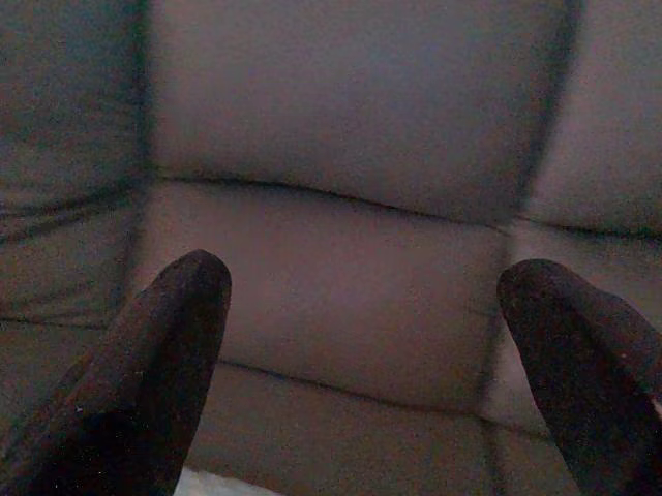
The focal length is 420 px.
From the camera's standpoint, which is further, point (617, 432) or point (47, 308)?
point (47, 308)

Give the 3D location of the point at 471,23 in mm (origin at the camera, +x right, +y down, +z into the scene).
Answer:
(157, -247, 470)

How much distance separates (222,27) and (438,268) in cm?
39.5

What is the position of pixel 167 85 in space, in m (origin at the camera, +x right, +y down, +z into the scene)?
(-0.208, -0.203, 0.537)

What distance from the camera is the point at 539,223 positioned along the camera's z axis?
1.773 feet

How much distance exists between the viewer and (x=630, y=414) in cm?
6.1

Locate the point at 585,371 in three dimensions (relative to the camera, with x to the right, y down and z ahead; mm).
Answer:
(42, 21, 70)

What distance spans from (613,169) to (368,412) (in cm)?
40.6

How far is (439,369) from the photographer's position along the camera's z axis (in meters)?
0.537

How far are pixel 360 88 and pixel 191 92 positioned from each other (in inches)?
8.40

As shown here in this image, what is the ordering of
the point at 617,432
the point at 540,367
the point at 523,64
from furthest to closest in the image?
the point at 523,64 > the point at 540,367 > the point at 617,432

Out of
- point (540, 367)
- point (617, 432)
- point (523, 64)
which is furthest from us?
point (523, 64)

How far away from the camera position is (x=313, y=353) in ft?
1.786

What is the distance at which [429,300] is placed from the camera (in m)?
0.535

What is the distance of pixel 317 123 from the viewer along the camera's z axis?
0.514 metres

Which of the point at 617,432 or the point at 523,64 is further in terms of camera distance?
the point at 523,64

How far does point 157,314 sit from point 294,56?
484 mm

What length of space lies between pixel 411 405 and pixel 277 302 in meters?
0.217

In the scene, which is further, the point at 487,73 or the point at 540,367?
the point at 487,73

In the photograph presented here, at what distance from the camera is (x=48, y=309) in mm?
593

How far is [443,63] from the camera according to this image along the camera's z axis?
478mm

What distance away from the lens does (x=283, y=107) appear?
514 mm

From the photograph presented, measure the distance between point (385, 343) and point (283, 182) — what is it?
24.9 centimetres
